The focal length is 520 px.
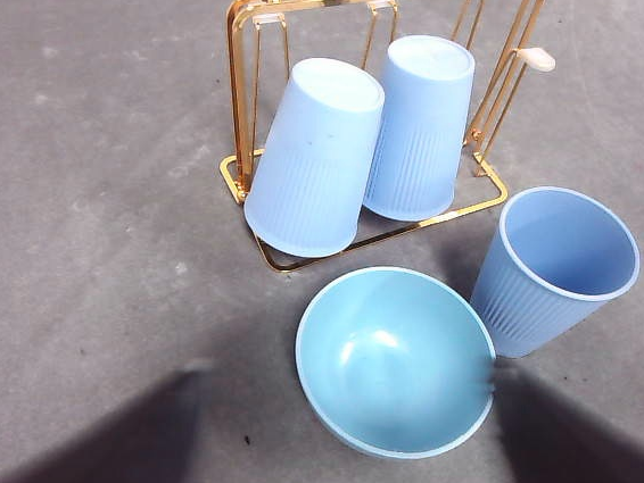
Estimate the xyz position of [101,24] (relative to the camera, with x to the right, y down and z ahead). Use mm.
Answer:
(-233, -231, 568)

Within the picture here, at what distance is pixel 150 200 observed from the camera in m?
0.43

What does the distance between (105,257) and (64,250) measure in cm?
3.0

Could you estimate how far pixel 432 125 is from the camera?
0.33 meters

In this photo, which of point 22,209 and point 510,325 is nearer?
point 510,325

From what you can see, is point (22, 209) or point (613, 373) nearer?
point (613, 373)

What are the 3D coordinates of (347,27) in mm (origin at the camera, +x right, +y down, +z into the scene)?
(30, -250, 609)

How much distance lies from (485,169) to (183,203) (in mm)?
277

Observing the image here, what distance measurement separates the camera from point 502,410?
0.357ft

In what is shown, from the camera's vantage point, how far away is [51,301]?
1.211ft

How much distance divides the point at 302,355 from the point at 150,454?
212 mm

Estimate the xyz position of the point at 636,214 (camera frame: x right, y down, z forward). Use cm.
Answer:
(29.4, -2.6, 47.2)

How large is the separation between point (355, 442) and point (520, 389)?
0.19 m

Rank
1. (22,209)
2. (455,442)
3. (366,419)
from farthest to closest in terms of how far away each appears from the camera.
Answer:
(22,209) → (366,419) → (455,442)

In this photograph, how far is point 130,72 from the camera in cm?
52.6

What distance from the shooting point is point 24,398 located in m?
0.33

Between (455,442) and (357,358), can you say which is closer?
(455,442)

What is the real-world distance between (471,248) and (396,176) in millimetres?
114

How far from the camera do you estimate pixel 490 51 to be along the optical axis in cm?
60.7

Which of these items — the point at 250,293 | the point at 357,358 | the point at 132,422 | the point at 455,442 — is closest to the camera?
the point at 132,422

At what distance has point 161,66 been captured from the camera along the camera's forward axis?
53.5cm

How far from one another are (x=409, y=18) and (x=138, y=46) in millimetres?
314

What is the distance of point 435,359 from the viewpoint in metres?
0.34
